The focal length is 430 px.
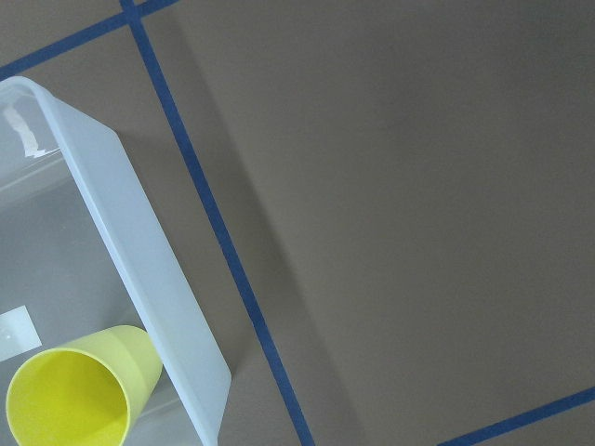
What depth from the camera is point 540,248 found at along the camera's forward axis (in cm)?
32.0

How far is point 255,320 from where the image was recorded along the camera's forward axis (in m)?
0.333

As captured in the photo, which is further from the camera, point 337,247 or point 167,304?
point 337,247

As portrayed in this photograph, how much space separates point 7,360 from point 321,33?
1.151ft

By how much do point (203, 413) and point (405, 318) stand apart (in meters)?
0.163

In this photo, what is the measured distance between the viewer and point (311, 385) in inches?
13.14

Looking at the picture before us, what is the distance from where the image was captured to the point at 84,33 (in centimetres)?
32.4

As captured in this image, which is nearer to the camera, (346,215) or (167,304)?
(167,304)

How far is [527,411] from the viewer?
12.91 inches

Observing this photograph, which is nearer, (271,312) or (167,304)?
(167,304)

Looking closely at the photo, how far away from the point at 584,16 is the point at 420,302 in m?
0.237

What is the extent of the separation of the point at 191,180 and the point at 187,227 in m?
0.036

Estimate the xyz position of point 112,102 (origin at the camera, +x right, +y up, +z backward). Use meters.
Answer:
(-0.140, 0.093, -0.326)

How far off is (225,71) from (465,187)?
197 millimetres

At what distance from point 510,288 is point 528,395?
0.084 m

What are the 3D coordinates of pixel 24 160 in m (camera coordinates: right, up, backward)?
(-0.203, 0.049, -0.321)

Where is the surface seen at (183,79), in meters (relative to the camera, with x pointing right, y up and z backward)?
(-0.085, 0.109, -0.323)

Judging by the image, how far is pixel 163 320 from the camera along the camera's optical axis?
0.828 feet

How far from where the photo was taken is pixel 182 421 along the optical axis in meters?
0.338

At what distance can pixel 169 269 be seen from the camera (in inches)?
11.96

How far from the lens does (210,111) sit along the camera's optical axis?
0.324 m
